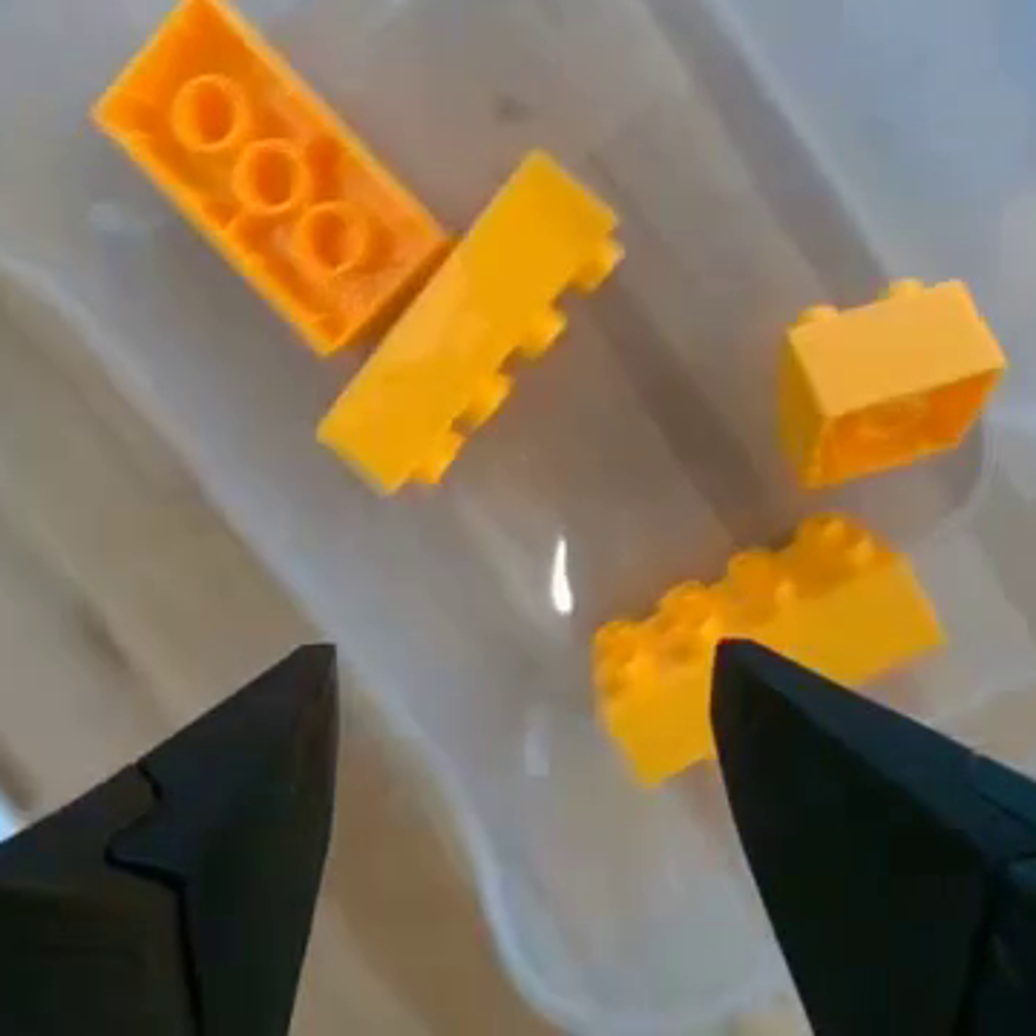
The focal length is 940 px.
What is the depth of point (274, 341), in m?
0.208
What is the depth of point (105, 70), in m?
0.198
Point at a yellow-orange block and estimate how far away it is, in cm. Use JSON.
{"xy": [240, 142], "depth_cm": 17.3}
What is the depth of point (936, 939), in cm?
6.5
